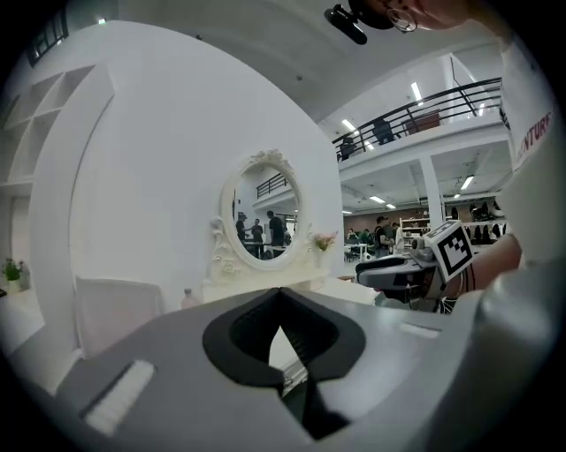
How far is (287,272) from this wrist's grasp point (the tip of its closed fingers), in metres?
0.699

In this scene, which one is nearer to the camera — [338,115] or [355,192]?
[338,115]

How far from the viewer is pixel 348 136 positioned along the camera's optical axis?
3.227 m

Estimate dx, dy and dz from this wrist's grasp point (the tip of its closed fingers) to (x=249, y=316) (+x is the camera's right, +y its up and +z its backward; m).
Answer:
(-0.025, 0.002, 0.045)

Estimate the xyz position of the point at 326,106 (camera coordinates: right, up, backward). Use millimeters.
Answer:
(1323, 3448, -3003)

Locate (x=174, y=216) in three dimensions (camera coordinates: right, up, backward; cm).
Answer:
(-47.1, 3.6, -50.1)

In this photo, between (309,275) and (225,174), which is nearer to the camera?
(225,174)

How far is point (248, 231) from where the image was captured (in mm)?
694

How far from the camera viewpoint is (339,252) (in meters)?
1.145

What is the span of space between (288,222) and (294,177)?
29.6cm

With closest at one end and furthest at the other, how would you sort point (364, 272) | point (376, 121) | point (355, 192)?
point (364, 272) < point (376, 121) < point (355, 192)

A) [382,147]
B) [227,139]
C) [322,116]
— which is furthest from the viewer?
[322,116]

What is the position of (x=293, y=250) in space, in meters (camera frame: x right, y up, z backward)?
(0.075, -0.157, -0.813)

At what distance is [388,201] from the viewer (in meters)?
4.663

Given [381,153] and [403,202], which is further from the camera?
[403,202]

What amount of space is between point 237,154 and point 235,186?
22.2cm

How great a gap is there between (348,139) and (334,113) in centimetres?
93.1

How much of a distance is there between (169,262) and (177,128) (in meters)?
0.662

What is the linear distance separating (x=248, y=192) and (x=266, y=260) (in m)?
0.387

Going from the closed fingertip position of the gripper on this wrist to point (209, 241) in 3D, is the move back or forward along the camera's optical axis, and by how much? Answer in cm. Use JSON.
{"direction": "forward", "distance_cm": 47.0}

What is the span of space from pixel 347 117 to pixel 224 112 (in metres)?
4.277

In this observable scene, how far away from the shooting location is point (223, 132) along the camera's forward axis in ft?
2.079

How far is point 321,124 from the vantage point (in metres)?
3.577

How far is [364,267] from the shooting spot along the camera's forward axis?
0.725ft

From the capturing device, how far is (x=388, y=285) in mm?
162

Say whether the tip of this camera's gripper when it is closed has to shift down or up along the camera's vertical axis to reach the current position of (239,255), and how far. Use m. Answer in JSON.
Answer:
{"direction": "down", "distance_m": 0.093}

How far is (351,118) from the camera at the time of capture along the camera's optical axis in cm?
313.2
